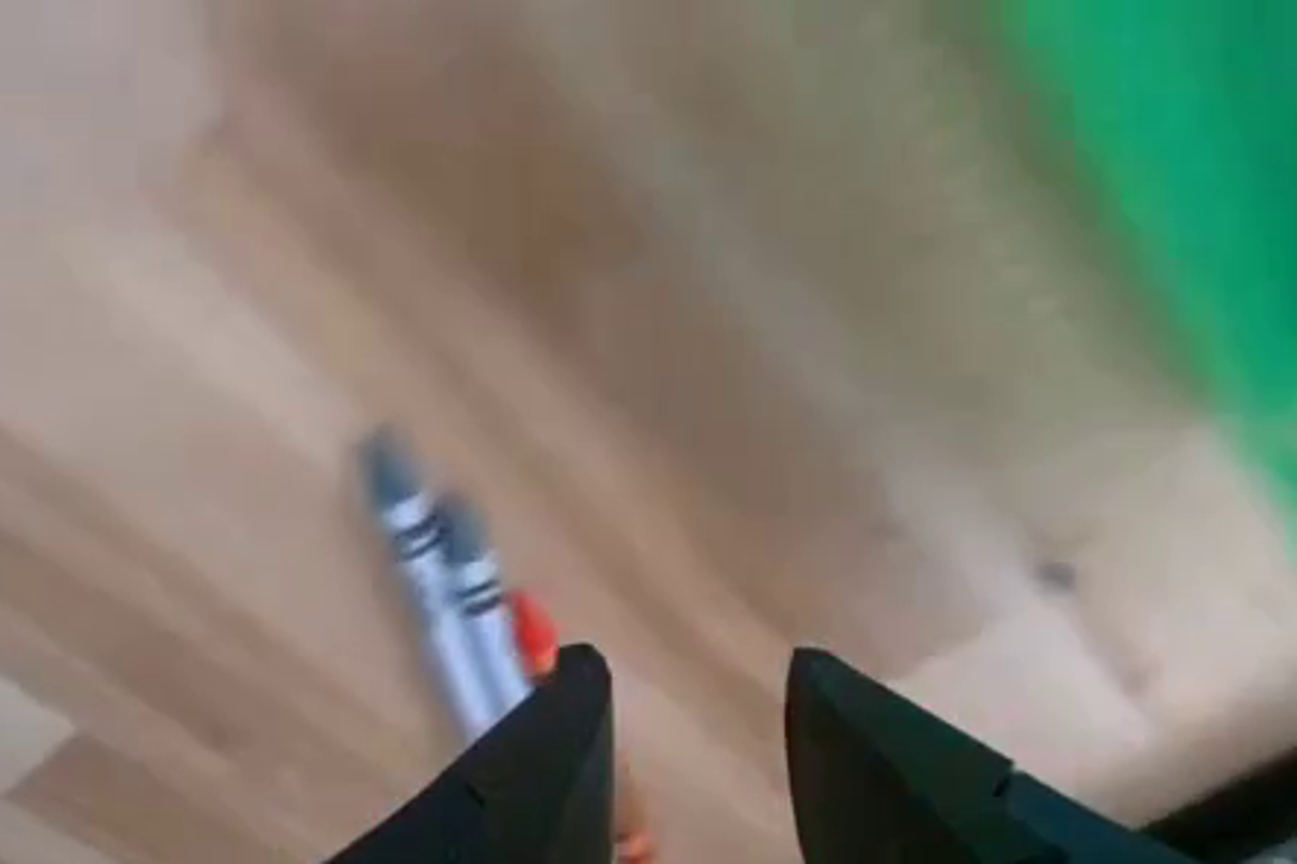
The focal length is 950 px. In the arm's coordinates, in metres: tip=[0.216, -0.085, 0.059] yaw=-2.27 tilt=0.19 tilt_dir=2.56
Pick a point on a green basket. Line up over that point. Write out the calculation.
Green basket: pixel (1239, 106)
Where the gripper would land: (673, 416)
Gap right in the image ≈ 0.088 m
Gap up in the image ≈ 0.053 m
Image right, in the arm's axes = (cos(yaw), sin(yaw)) = (cos(-2.27), sin(-2.27)) = (-0.644, -0.765)
Image up, in the arm's axes = (-sin(yaw), cos(yaw)) = (0.765, -0.644)
Move = gap right * image right + gap up * image up = 0.088 * (-0.644, -0.765) + 0.053 * (0.765, -0.644) = (-0.016, -0.101) m
Target = tip + move = (0.216, -0.085) + (-0.016, -0.101) = (0.200, -0.186) m
Distance to move = sqrt((-0.016)^2 + (-0.101)^2) = 0.102 m
Lined up to begin with (within 0.02 m)? 0.102 >= 0.02, so no
